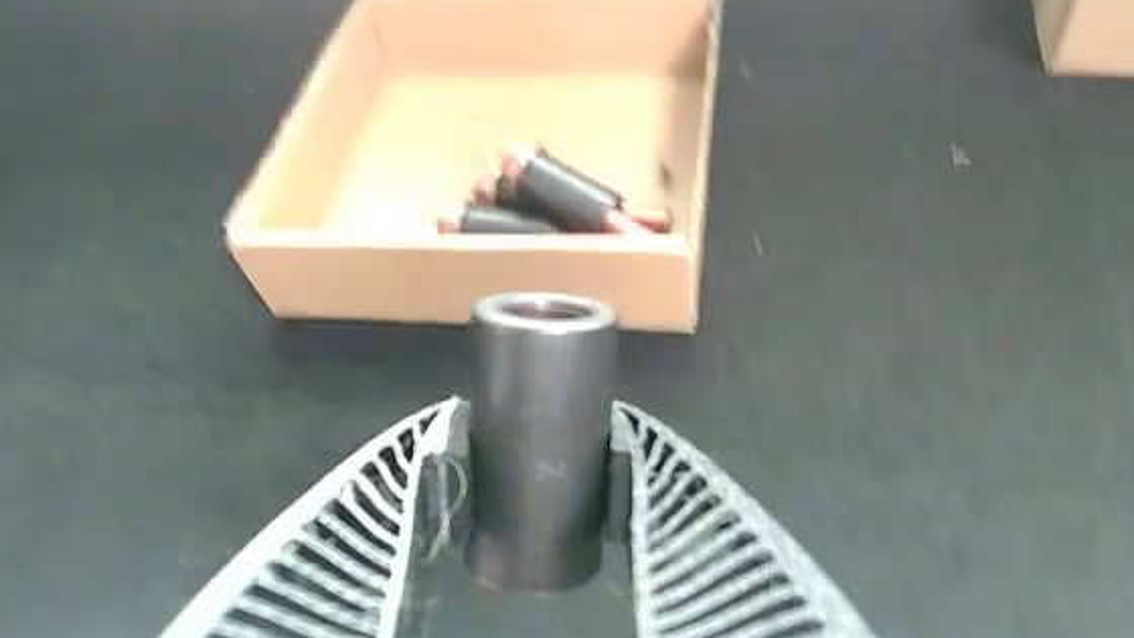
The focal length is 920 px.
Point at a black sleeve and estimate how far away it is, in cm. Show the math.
Position in the image: (545, 359)
Edges: (539, 592), (545, 294)
Size in the image = sqrt((545 - 539)^2 + (592 - 294)^2) = 298 px
Physical size: about 4.0 cm
Distance = focal length * physical size / size in the image = 920 * 4.0 / 298 = 12.3 cm
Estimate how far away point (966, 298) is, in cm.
30.8
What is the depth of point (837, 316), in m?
0.310
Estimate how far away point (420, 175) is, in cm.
38.9
